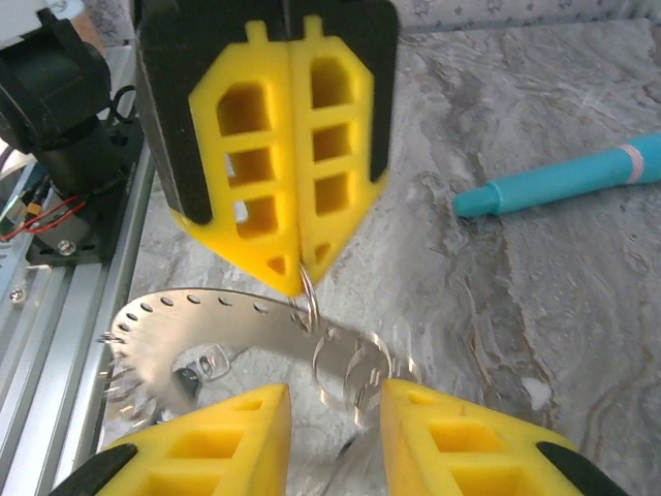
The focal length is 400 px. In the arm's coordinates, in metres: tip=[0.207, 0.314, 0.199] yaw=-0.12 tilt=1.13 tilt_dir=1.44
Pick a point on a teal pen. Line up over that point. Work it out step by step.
Teal pen: at (632, 162)
Going straight down, the gripper lands: below the image
Error right in the image ≈ 0.274 m
Error up in the image ≈ 0.256 m
Image right, in the arm's axes = (cos(yaw), sin(yaw)) = (cos(-0.12), sin(-0.12)) = (0.993, -0.120)
Image up, in the arm's axes = (-sin(yaw), cos(yaw)) = (0.120, 0.993)
Move = error right · image right + error up · image up = 0.274 · (0.993, -0.120) + 0.256 · (0.120, 0.993) = (0.303, 0.221) m
New position = tip + move = (0.207, 0.314) + (0.303, 0.221) = (0.510, 0.535) m
Length of the move = √(0.303² + 0.221²) = 0.375 m
Lined up before moving (within 0.02 m)? 0.375 ≥ 0.02, so no
